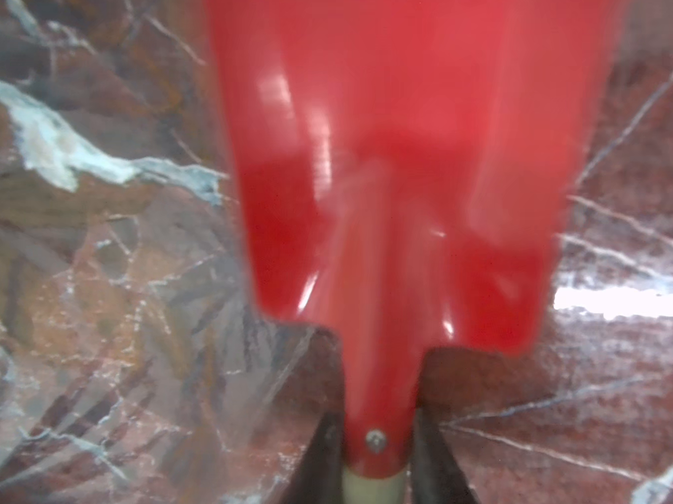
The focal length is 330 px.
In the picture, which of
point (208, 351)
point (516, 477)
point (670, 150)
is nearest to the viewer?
point (670, 150)

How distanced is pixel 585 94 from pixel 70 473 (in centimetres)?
23.4

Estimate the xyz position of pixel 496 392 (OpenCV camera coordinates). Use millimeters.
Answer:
(42, 34, 85)

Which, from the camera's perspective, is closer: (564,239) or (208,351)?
(564,239)

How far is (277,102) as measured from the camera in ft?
0.251

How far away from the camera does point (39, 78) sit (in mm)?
96

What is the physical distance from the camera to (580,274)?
6.8 centimetres

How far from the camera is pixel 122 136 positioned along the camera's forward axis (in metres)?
0.094

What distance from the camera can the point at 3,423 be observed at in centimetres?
17.1

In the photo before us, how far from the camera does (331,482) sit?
7.3 cm

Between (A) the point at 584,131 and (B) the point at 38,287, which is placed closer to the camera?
(A) the point at 584,131

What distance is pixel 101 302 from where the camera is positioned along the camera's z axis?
12.1 centimetres

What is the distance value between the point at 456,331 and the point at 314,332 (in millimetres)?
39

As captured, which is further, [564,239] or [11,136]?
[11,136]

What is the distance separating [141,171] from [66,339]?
0.250 ft

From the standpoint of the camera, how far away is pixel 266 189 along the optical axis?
0.280 feet

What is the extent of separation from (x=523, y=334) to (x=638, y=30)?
61 millimetres

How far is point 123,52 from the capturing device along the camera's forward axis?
0.085m

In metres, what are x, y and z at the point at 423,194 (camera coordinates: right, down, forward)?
(0.020, -0.012, 0.072)

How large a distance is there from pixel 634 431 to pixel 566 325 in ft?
0.108

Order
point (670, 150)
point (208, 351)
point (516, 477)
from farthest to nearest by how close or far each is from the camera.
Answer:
point (208, 351) > point (516, 477) > point (670, 150)

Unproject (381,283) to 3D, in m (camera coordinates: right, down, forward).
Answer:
(0.011, 0.007, 0.079)

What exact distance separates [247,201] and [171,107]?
0.028 m
